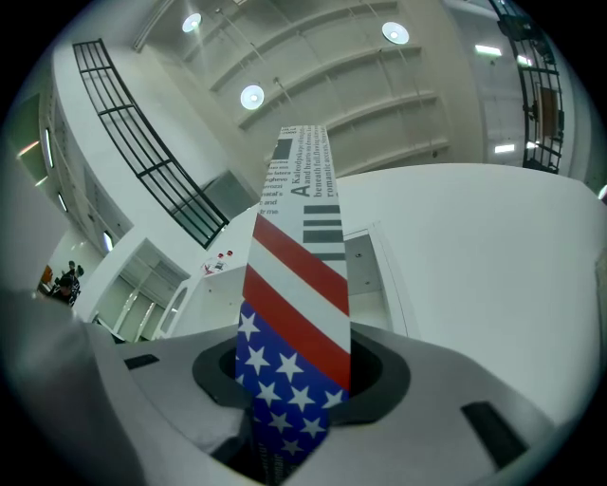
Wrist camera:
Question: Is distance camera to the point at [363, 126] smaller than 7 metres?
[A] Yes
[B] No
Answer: [A] Yes

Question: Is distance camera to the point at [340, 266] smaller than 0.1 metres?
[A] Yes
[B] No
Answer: [A] Yes

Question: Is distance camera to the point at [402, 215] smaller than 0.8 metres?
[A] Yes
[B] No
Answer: [A] Yes

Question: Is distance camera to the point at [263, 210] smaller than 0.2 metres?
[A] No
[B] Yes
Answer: [B] Yes

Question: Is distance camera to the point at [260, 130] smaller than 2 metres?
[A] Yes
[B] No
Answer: [B] No

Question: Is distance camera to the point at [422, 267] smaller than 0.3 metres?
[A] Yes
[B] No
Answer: [B] No

